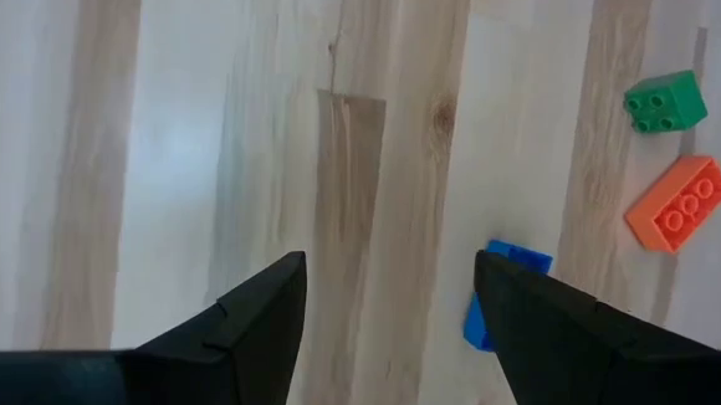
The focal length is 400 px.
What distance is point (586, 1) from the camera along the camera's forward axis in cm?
25.7

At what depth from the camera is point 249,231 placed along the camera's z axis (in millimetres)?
215

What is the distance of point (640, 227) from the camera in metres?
0.269

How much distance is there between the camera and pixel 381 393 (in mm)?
244

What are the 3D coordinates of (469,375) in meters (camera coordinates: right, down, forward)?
(0.070, 0.111, 0.259)

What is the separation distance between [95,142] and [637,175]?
333 mm

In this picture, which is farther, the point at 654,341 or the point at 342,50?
the point at 342,50

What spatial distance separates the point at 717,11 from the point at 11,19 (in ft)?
1.402

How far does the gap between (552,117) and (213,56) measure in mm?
206

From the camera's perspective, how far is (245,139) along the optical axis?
0.210 m

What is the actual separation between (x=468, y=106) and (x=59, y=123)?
216 millimetres

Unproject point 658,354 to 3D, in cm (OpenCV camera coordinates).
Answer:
(4.1, 2.1, 5.6)

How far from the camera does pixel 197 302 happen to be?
211 mm

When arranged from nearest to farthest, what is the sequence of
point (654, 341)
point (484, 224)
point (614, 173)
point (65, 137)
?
point (654, 341)
point (65, 137)
point (484, 224)
point (614, 173)

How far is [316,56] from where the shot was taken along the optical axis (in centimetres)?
21.6

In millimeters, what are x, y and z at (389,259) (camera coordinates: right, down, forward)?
(17, 33, 237)

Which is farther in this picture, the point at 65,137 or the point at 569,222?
the point at 569,222

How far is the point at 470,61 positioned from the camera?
0.240 metres

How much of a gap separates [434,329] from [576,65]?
0.191m

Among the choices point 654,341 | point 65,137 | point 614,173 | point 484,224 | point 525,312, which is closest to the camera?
point 654,341

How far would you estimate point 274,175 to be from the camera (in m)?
0.216

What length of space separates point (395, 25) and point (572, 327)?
0.200 meters
